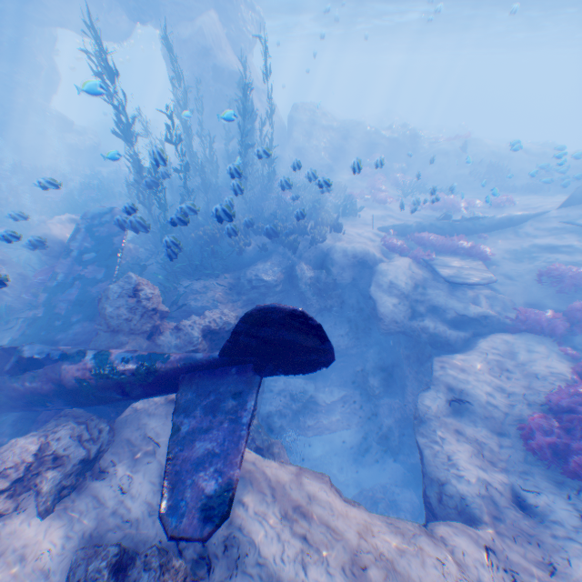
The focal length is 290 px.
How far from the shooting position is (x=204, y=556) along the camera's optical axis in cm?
439

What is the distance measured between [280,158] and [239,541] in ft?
79.3

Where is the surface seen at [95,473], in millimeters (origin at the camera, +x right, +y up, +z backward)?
(-3676, -3436, -5484)

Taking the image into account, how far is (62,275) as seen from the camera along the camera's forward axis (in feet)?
31.1

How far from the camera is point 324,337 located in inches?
193

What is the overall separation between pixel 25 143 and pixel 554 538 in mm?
36394

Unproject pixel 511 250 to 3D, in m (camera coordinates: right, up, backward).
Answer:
(10.04, 1.84, -13.24)

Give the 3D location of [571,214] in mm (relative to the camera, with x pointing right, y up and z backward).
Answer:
(13422, 3676, -13922)

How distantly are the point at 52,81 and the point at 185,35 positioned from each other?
15025mm

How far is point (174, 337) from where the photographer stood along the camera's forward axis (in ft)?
24.7

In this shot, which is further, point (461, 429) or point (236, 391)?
point (461, 429)

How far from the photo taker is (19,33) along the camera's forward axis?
2008 cm

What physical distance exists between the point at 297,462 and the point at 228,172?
1671 centimetres

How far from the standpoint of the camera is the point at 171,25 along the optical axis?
1997 centimetres

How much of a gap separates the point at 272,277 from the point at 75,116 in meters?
97.5

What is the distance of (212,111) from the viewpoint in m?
21.4

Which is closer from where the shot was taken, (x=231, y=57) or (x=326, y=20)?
(x=231, y=57)

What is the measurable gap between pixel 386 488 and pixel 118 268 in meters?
14.9

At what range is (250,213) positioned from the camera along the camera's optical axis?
15.1m

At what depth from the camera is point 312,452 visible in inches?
695

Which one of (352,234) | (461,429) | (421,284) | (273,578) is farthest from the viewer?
(352,234)

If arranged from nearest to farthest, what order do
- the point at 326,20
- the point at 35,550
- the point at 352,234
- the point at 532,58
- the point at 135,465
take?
the point at 35,550
the point at 135,465
the point at 352,234
the point at 326,20
the point at 532,58

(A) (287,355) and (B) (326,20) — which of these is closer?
(A) (287,355)
